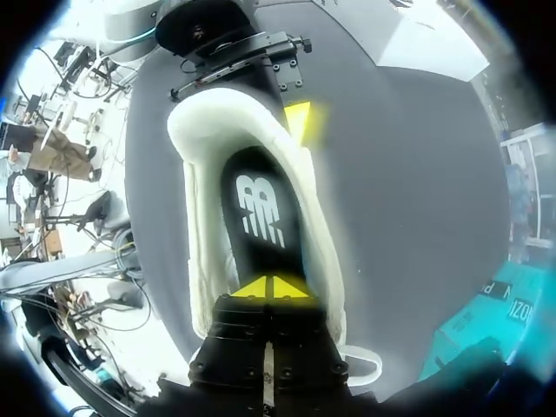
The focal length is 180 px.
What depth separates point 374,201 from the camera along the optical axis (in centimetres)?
16.3

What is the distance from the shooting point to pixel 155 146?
0.19m

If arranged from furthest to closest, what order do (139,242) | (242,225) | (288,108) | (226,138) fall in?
(139,242), (242,225), (288,108), (226,138)

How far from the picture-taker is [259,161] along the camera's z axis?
12.8cm

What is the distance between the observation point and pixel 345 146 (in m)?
0.17

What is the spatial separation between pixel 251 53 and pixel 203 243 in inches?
6.21

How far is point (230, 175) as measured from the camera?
0.445ft

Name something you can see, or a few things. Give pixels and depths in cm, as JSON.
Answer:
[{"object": "black insole", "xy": [260, 208], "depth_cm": 13.6}]

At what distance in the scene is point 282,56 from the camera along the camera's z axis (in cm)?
10.9

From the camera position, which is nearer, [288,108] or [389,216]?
[288,108]

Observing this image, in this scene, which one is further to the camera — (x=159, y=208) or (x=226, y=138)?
(x=159, y=208)

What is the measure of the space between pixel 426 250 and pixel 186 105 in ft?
0.83

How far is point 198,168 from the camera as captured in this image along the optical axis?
0.325 feet

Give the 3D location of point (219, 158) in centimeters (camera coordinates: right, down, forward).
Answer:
(-3.5, -3.5, 11.6)

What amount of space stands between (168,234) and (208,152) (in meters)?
0.14

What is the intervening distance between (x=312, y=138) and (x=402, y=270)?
175 mm

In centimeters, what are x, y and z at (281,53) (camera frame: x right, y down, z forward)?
(0.7, -12.5, 10.6)

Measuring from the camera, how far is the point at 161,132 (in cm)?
18.9
